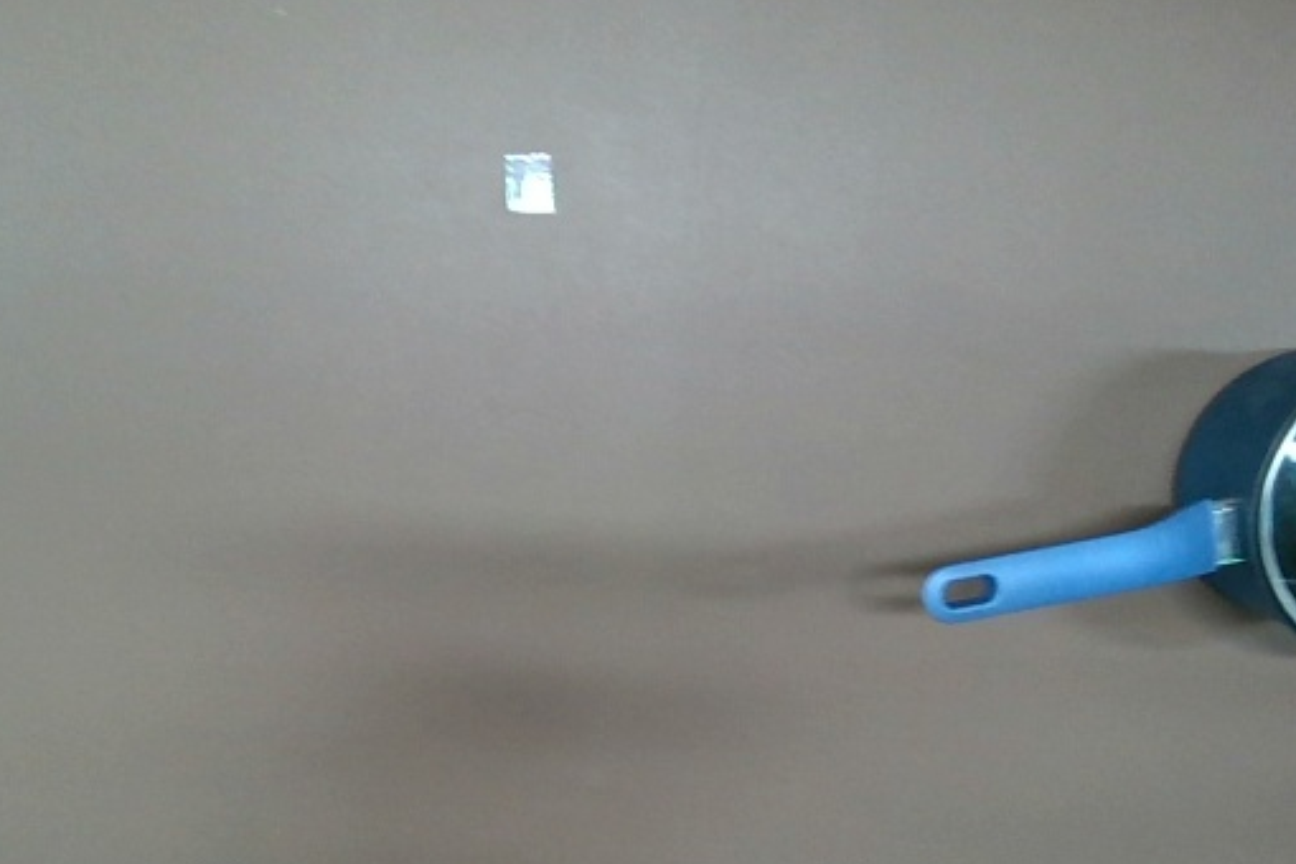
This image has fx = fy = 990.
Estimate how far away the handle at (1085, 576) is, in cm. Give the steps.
Physical size ≈ 3.0 cm
Edge pixels: (1076, 539), (1091, 598)
Size in pixels = sqrt((1091 - 1076)^2 + (598 - 539)^2) = 61 px
Depth = focal length * physical size / size in pixels = 990 * 3.0 / 61 = 48.7 cm
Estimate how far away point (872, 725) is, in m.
0.59
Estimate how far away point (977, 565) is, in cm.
48.0
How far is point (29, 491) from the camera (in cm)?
57.2
